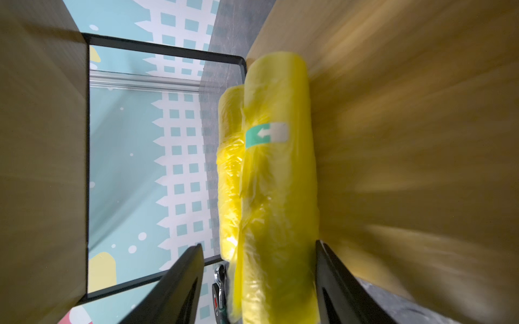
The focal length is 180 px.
Operator: How far ahead of the fingertips, along the gripper's axis, is the yellow roll located at (278, 182)?
Robot: around 1.4 cm
Operator: For alignment with the yellow roll located at (278, 182), would you move the gripper left or right?
Robot: right
Operator: According to the camera on the gripper, do we move up or down to point at the yellow roll located at (278, 182)?
Robot: up
